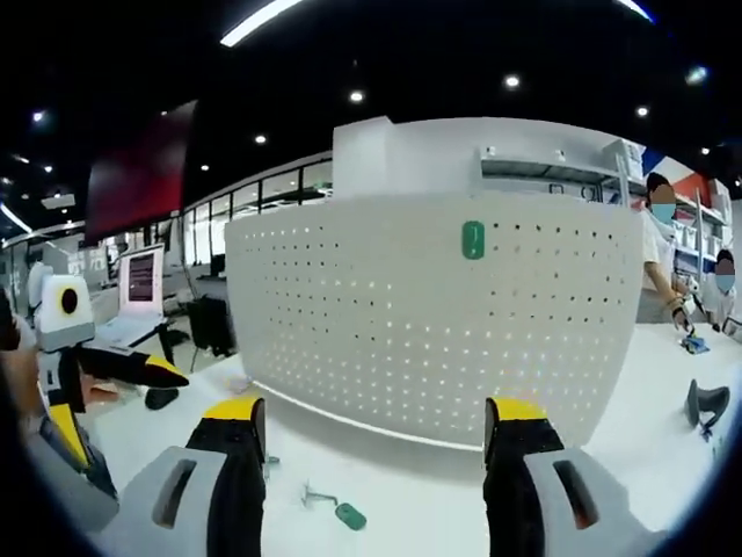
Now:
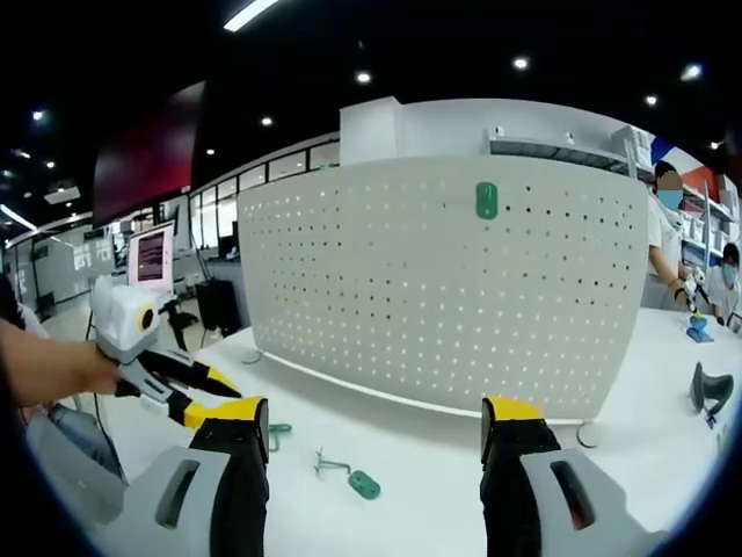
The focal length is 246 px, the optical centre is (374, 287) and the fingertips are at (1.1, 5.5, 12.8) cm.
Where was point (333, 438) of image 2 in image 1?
[321, 471]
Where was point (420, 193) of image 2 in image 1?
[407, 231]
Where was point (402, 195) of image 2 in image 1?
[390, 233]
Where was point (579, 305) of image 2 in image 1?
[568, 343]
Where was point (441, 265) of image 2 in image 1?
[426, 305]
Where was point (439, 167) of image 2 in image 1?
[426, 205]
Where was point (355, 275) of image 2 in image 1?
[341, 311]
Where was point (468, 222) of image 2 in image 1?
[455, 262]
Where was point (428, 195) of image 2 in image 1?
[415, 234]
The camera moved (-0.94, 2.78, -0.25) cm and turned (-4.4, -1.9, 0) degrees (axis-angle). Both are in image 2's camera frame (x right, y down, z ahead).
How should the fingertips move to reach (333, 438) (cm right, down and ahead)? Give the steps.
Match in image 1: (321, 471)
Lens distortion: too large to triangulate
Depth ≈ 30.1 cm
Right of the camera ≈ -6.0 cm
Down from the camera ≈ 21.7 cm
Offset = (right, down, depth) - fingertips = (-6.0, 21.7, 30.1) - (1.1, 5.5, 12.8) = (-7.1, 16.2, 17.3) cm
Between the fingers? no
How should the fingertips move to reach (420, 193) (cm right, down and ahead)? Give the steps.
Match in image 1: (407, 231)
Lens distortion: too large to triangulate
Depth ≈ 28.5 cm
Right of the camera ≈ 5.6 cm
Down from the camera ≈ -11.7 cm
Offset = (right, down, depth) - fingertips = (5.6, -11.7, 28.5) - (1.1, 5.5, 12.8) = (4.5, -17.2, 15.7) cm
Between the fingers? no
